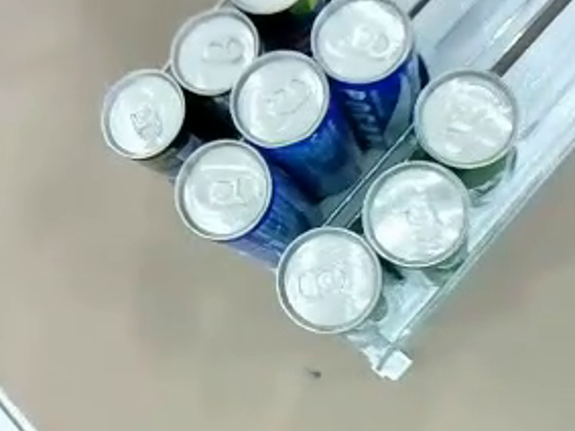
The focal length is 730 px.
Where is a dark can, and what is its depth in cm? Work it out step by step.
Location: (285, 108)
Edges: (257, 146), (337, 106)
Span in the image = √((337 - 257)² + (146 - 106)²) = 89 px
Actual span ≈ 4.5 cm
Distance = focal length × actual span / span in the image = 730 × 4.5 / 89 = 36.9 cm
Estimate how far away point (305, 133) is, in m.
0.357
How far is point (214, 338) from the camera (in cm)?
50.2
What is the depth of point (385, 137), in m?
0.452
